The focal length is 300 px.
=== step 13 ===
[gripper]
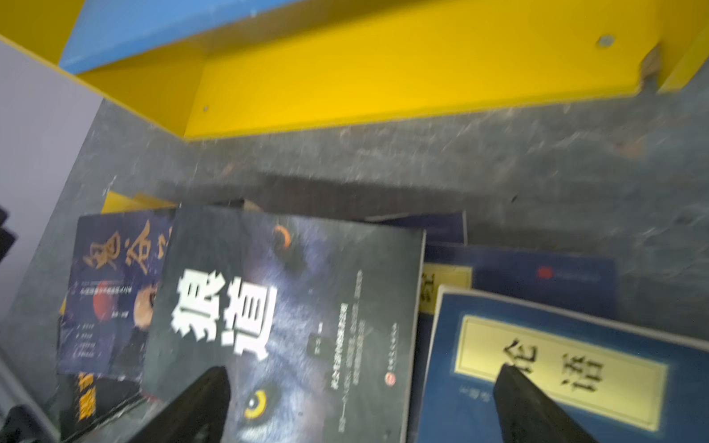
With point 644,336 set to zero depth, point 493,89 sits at 9.3 centimetres.
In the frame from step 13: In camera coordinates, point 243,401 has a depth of 21.3 centimetres.
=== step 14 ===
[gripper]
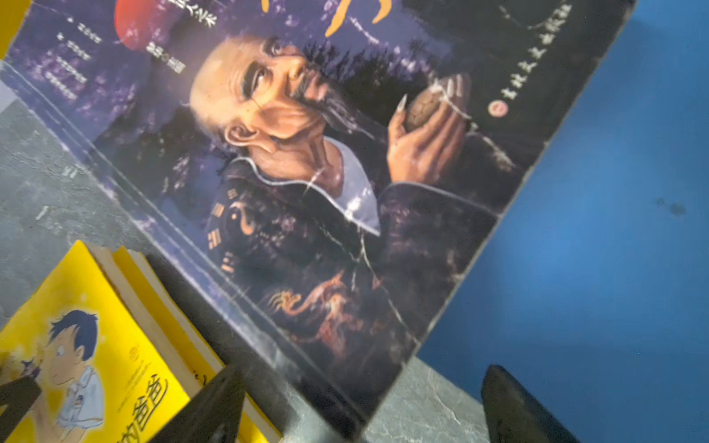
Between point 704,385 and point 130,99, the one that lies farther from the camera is point 130,99.
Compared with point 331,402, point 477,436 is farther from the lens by 13.8 centimetres.
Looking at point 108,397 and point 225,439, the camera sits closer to point 225,439.
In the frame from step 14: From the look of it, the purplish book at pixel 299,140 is 10.0 centimetres from the camera.
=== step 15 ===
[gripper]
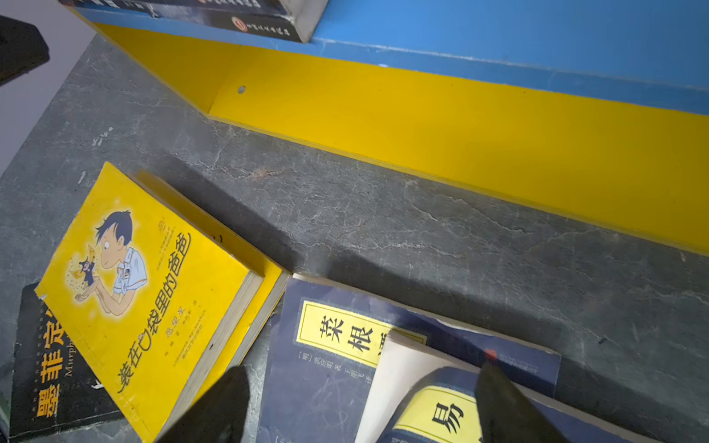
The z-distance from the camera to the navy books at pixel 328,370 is 22.1 centimetres.
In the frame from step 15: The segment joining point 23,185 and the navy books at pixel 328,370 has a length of 52.6 centimetres.
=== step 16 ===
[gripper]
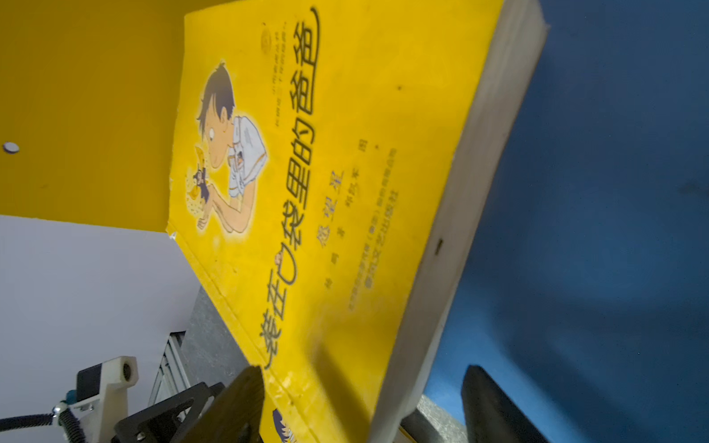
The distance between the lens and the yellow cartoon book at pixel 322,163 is 9.3 centimetres.
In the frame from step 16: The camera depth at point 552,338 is 9.8 centimetres.
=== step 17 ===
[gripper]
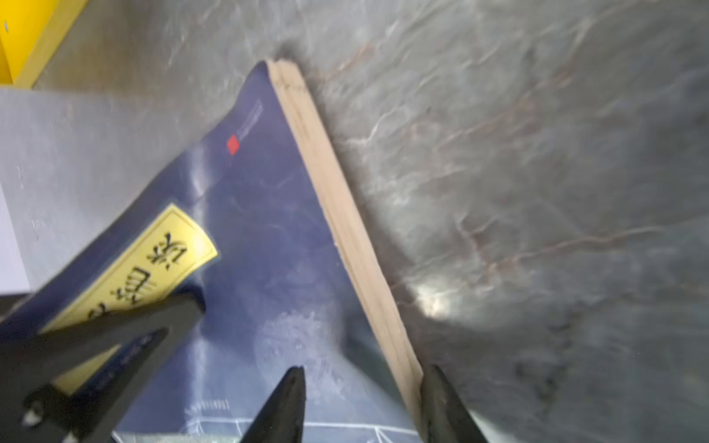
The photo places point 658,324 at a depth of 6.5 centimetres.
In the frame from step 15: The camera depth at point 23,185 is 43.9 centimetres.
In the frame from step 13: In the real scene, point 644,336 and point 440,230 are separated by 11.5 centimetres, point to point.
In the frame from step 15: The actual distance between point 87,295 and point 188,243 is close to 12.2 centimetres.
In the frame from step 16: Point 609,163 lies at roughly 9.2 centimetres from the camera.
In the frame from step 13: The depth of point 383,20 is 30.4 centimetres.
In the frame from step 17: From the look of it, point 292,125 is 9.9 centimetres from the camera.
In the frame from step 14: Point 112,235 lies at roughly 31.4 centimetres from the camera.
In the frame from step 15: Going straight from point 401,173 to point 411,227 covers 4.8 centimetres.
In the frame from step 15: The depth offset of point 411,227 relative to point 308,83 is -5.5 centimetres.
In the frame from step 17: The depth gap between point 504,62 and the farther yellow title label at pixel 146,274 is 6.9 centimetres.
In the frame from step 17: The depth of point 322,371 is 11.6 centimetres.
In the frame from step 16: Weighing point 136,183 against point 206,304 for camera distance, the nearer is point 136,183.
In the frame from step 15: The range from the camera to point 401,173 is 26.9 centimetres.
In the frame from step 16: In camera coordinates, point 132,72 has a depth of 19.9 centimetres.
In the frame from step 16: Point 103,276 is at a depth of 55.5 centimetres.
